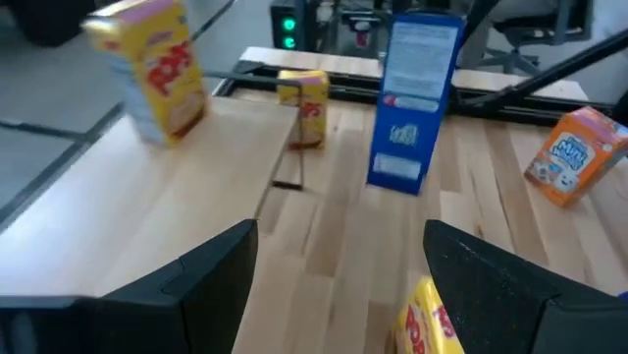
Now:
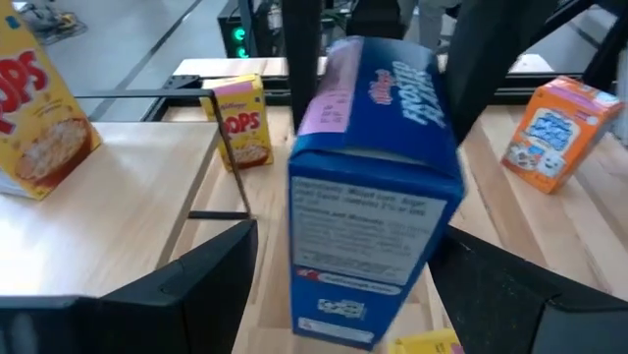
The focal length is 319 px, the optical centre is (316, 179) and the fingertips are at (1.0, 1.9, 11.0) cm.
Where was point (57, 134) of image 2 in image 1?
[188, 101]
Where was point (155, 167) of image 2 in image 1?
[252, 136]
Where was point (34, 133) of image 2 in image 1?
[178, 99]
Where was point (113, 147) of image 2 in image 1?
[220, 116]
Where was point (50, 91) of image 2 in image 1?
[190, 70]
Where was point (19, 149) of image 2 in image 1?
[169, 109]
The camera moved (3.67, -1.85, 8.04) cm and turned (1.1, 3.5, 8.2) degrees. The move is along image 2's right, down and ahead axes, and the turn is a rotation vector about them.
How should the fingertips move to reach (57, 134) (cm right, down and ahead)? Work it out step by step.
Same point in image 1: (188, 101)
Lens distortion: small
With the camera's turn undone = (188, 101) rotated by (-1.1, -3.5, -8.2) degrees = (156, 126)
Disparity in x = 156 - 57 = 99 px
Pixels from centre = 156 - 316 = -160 px
Depth = (focal length × move right - pixels from centre × move ahead) / disparity = (319 × 3.67 - (-160) × 8.04) / 99 = (1170.73 - (-1286.4)) / 99 = 2457.13 / 99 = 24.8 cm
Right of the camera ≈ -20.4 cm
Down from the camera ≈ -3.6 cm
From the fingertips = (right, down, depth) - fingertips = (-20.4, -3.6, 24.8) - (1.0, 1.9, 11.0) = (-21.4, -5.5, 13.8) cm
Between the fingers? no
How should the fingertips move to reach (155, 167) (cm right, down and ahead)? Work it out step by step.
Same point in image 1: (252, 136)
Lens distortion: small
With the camera's turn undone = (252, 136) rotated by (-1.1, -3.5, -8.2) degrees = (227, 153)
Disparity in x = 227 - 155 = 72 px
Pixels from centre = 227 - 316 = -89 px
Depth = (focal length × move right - pixels from centre × move ahead) / disparity = (319 × 3.67 - (-89) × 8.04) / 72 = (1170.73 - (-715.56)) / 72 = 1886.29 / 72 = 26.2 cm
Right of the camera = (x - centre x) × depth / focal length = (155 - 316) × 26.2 / 319 = -13.2 cm
Down from the camera = (y - centre y) × depth / focal length = (167 - 179) × 26.2 / 319 = -1.0 cm
From the fingertips = (right, down, depth) - fingertips = (-13.2, -1.0, 26.2) - (1.0, 1.9, 11.0) = (-14.2, -2.9, 15.2) cm
Between the fingers? no
